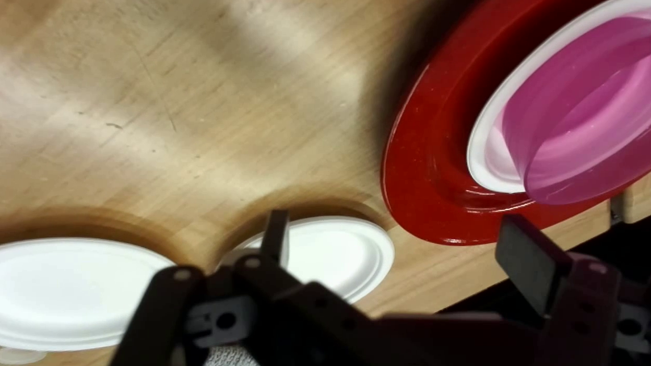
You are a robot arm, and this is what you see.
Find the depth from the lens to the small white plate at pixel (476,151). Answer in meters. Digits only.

0.242

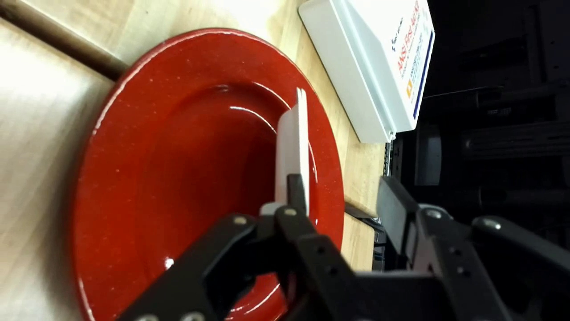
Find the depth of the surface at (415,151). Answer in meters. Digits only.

0.913

